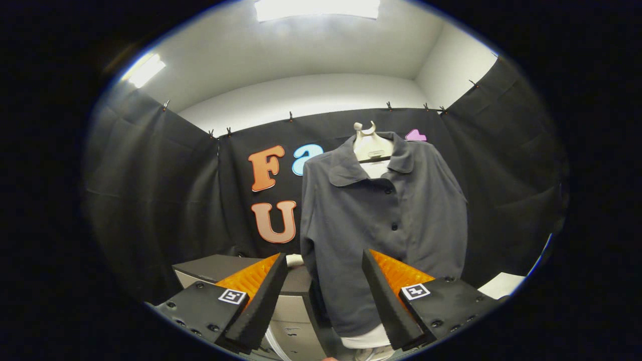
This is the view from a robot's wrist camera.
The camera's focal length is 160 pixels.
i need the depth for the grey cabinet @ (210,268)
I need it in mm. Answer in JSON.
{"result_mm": 475}
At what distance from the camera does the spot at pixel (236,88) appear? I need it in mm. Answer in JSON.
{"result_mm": 1916}
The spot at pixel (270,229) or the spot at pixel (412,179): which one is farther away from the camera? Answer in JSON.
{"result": "spot at pixel (270,229)"}
